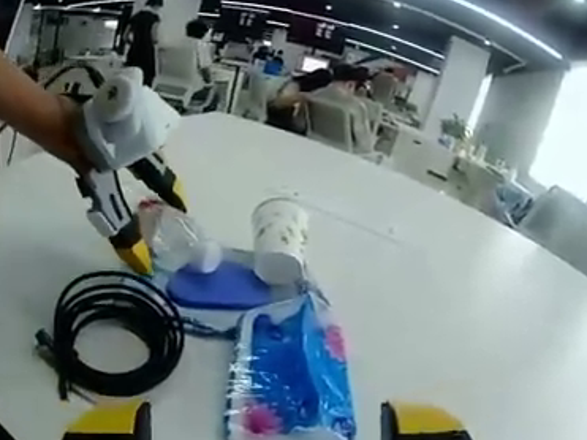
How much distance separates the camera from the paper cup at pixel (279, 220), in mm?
approx. 374 mm
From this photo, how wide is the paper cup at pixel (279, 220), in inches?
approx. 2.3 in
